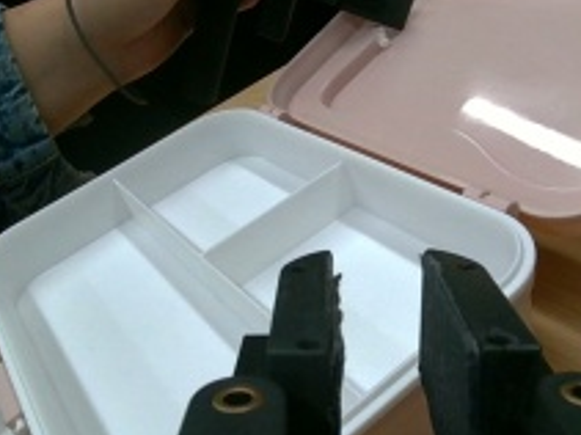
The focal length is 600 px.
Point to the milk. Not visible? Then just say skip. skip
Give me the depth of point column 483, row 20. 13.1 in.
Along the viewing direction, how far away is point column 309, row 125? 13.3 in.
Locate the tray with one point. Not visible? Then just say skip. column 163, row 329
